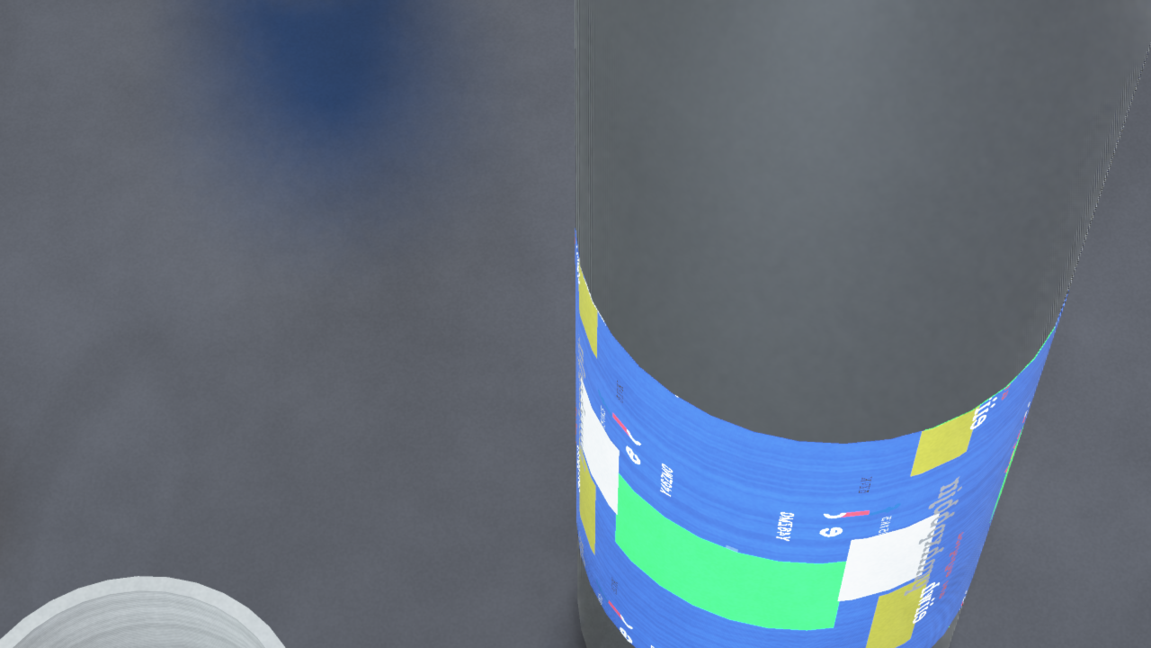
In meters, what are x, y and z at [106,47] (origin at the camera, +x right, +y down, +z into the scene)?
(-0.127, -0.075, 0.626)

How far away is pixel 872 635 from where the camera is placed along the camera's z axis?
1.503 feet

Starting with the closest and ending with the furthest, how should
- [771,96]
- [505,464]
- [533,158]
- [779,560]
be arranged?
[771,96], [779,560], [505,464], [533,158]

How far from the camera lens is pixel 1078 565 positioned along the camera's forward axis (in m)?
0.544

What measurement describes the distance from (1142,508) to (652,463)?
0.183m

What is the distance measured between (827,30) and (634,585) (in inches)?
7.19

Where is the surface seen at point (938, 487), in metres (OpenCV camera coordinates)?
(0.065, 0.029, 0.409)

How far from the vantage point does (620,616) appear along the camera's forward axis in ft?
1.592

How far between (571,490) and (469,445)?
2.8 cm

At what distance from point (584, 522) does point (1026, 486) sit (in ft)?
0.426

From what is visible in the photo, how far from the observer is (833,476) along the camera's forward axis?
0.395 meters

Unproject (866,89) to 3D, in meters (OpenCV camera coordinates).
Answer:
(0.039, -0.032, 0.312)

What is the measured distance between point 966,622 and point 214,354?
19.5cm

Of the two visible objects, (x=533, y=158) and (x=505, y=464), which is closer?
(x=505, y=464)

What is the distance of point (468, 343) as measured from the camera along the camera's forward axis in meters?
0.576

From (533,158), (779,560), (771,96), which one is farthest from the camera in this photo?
(533,158)

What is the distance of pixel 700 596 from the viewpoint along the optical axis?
44.7cm

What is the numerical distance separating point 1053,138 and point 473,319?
0.275 meters

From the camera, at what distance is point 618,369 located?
0.402 metres

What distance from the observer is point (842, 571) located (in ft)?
1.404

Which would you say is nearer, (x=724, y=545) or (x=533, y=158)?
(x=724, y=545)

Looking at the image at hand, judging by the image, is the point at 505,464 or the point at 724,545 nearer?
the point at 724,545

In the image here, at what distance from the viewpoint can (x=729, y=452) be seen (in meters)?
0.395
